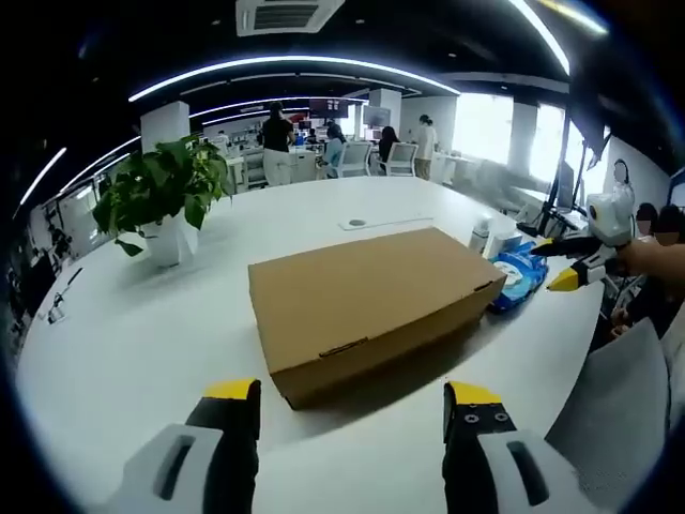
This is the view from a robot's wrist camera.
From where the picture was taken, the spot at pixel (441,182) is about 377.9 cm away.
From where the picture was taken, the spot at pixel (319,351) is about 16.5 cm away.
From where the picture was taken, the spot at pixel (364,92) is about 455.7 cm away.
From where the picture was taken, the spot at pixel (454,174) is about 382.5 cm away.
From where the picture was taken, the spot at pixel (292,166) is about 259.5 cm away.
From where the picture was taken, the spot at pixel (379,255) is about 27.9 cm away.
